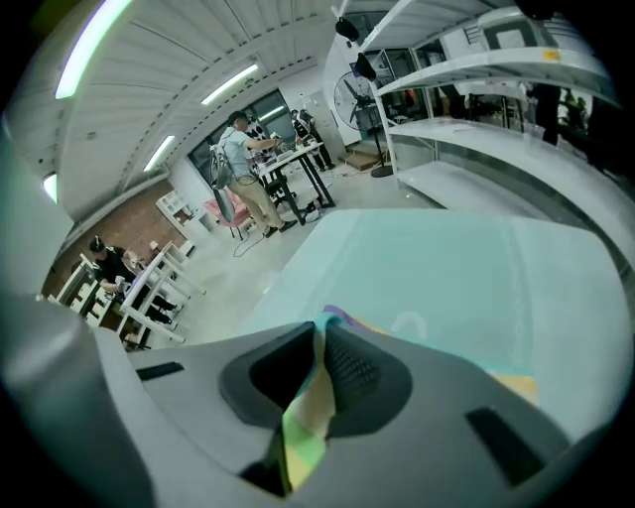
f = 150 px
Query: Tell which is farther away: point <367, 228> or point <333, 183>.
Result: point <333, 183>
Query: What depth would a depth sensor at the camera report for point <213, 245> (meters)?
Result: 3.05 m
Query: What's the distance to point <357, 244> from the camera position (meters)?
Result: 0.26 m
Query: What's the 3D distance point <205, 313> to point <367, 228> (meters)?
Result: 1.98 m
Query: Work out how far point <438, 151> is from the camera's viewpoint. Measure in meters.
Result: 1.26 m
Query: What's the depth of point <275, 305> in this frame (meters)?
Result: 0.23 m
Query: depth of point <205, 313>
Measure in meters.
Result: 1.43 m
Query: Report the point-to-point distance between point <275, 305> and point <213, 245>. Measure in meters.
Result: 3.68 m
